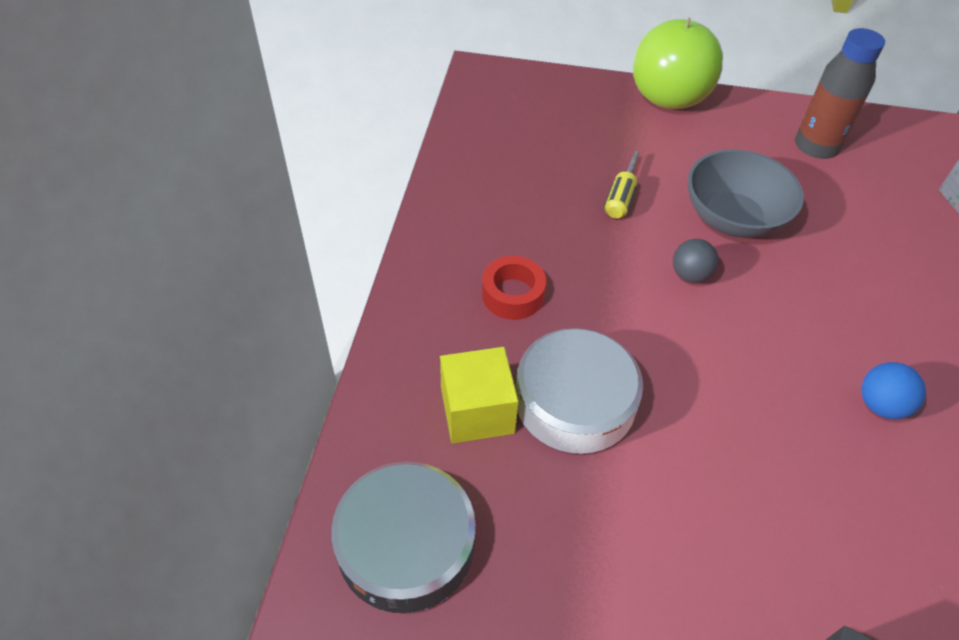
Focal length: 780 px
**The screwdriver at pixel (621, 192) from the spot at pixel (938, 539), distance in inches?**
13.4 inches

**The spot at pixel (51, 526) from the can at pixel (404, 537), distance in inches?**
13.4 inches

**The ball at pixel (893, 390) from the spot at pixel (565, 346), distance in inches?**
8.7 inches

**The spot at pixel (828, 106) from the spot at pixel (742, 398), distance in inches?**
11.5 inches

**The spot at pixel (42, 475) from the spot at pixel (74, 96), distance in inches?**
11.2 inches

